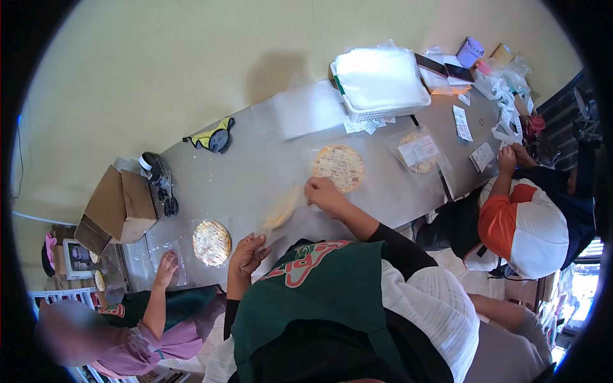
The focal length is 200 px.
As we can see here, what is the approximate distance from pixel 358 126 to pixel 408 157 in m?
0.202

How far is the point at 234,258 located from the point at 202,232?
252mm

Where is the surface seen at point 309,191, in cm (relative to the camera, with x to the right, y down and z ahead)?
(-0.2, -0.4, 41.5)

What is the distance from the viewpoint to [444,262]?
115.6 centimetres

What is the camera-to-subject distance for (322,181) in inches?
16.58

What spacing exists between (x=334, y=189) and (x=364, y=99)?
334mm

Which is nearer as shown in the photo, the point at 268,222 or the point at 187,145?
the point at 268,222

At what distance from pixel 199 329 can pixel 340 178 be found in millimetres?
836

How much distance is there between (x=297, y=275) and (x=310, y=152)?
0.428 meters

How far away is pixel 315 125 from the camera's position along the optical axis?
63.6 cm

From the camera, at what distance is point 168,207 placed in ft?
2.094

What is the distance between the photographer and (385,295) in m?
0.212

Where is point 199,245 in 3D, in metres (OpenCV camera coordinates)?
(-0.380, 0.179, 0.577)

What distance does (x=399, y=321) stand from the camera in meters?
0.162

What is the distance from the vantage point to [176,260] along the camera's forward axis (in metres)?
0.591

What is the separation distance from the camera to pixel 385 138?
616mm

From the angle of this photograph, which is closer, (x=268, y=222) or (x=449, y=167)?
(x=268, y=222)

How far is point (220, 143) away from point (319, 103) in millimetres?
385

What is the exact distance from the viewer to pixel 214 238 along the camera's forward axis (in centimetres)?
57.6

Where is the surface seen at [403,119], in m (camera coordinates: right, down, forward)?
(0.352, -0.280, 0.639)

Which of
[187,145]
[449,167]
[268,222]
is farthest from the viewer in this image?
[187,145]

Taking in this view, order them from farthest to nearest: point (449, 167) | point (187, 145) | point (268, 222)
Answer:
point (187, 145) → point (449, 167) → point (268, 222)
